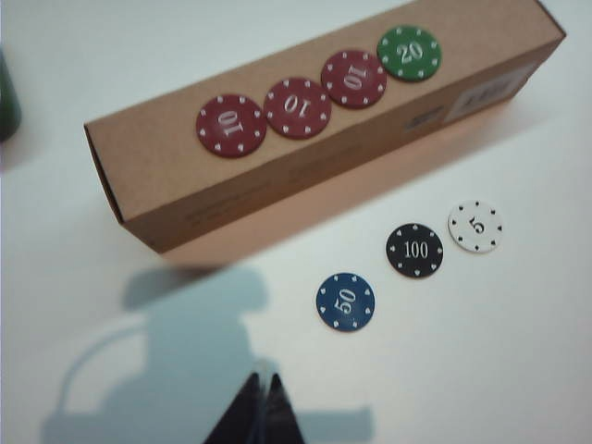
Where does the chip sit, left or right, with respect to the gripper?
Right.
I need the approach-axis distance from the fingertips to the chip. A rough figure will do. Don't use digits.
Fifteen centimetres.
